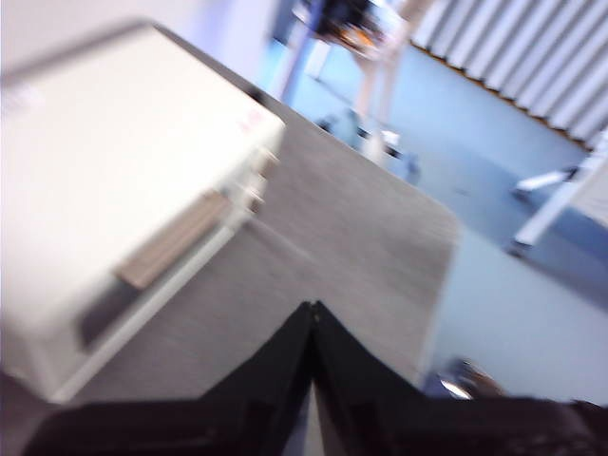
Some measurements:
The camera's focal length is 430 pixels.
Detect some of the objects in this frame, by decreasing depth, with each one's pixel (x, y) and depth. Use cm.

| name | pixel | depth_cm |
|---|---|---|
| white box | [104, 144] | 42.4 |
| wooden block | [158, 254] | 39.1 |

